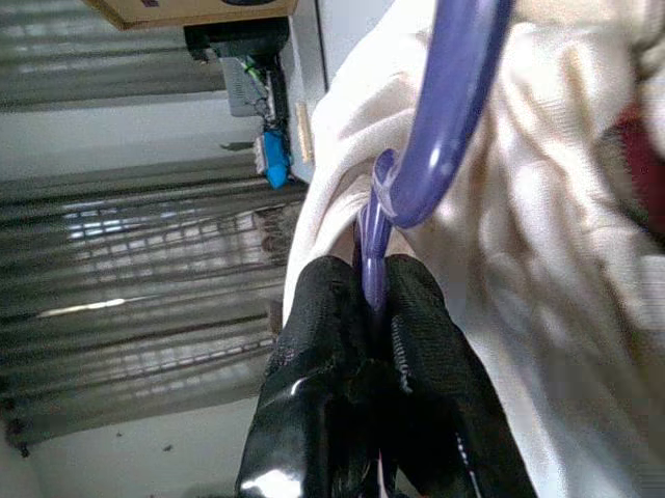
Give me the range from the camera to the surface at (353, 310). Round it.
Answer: 0.07 metres
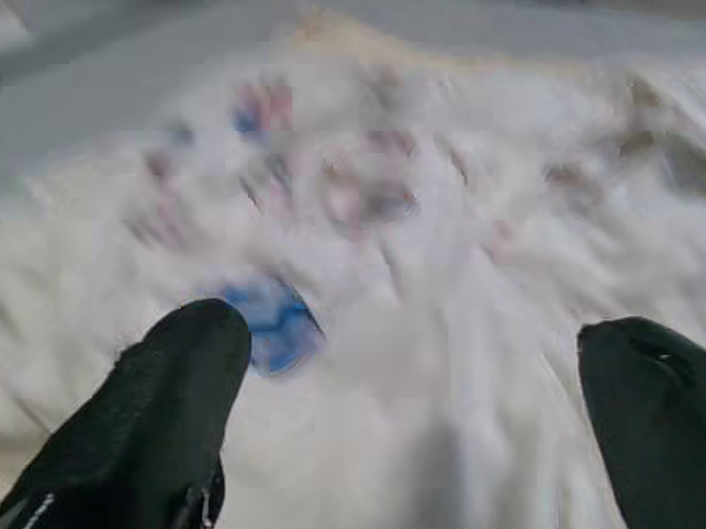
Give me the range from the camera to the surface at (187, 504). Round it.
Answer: 0.07 metres
